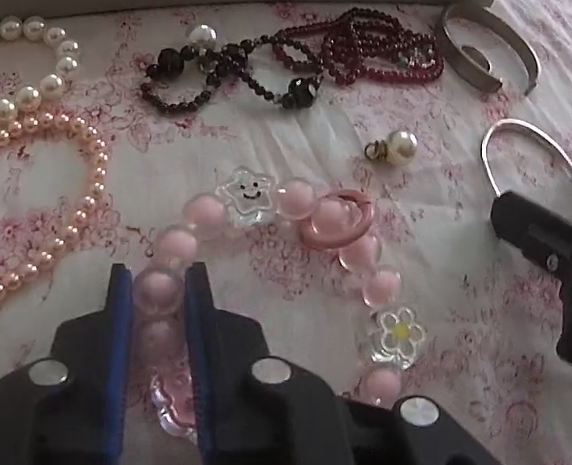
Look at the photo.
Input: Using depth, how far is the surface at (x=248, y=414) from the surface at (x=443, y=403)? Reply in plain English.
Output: ~88 mm
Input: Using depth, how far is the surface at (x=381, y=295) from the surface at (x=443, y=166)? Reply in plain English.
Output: ~67 mm
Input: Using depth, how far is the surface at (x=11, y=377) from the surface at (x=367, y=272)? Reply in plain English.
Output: ~108 mm
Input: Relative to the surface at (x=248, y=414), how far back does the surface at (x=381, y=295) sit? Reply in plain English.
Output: The surface at (x=381, y=295) is 70 mm farther back.
